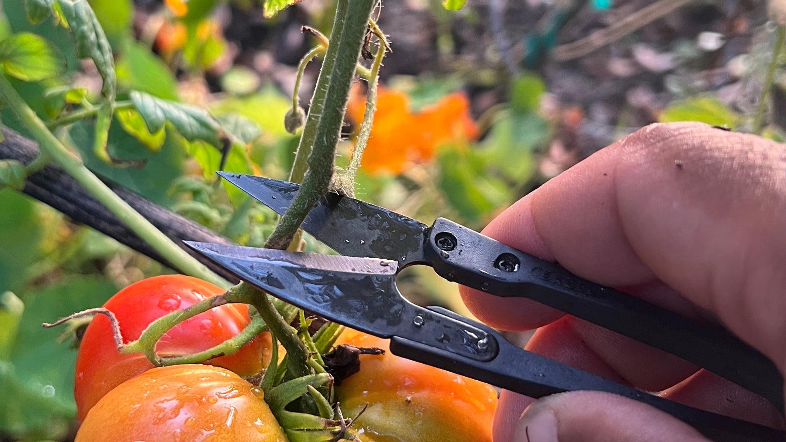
**Question:** The pruning snips near (471, 339) — depth?
**Answer:** 7.6 in

**Question:** The hairy green stem near (343, 65) vs pixel (583, 247): is the first one farther from the camera? (yes/no)
**Answer:** no

**Question:** Estimate depth: the black snip handle near (560, 378).
**Answer:** 7.7 in

**Question:** Along the viewing direction, how far away is the tomato plant leaf near (62, 10)?
**Answer:** 8.6 in

**Question:** For this image, determine the depth of pixel (437, 435).
**Answer:** 7.6 in

**Question:** Please report the distance between the lens and pixel (341, 354).
**Answer:** 8.1 in

**Question:** please estimate depth for pixel (644, 222)
**Answer:** 7.8 in

